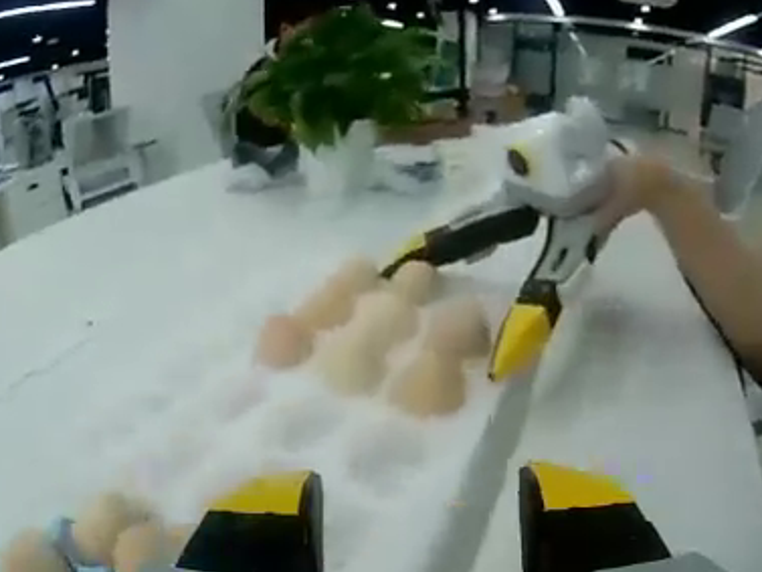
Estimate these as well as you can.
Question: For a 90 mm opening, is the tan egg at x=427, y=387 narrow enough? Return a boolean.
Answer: true

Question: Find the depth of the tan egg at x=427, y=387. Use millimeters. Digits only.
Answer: 225

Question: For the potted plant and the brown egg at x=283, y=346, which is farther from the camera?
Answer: potted plant

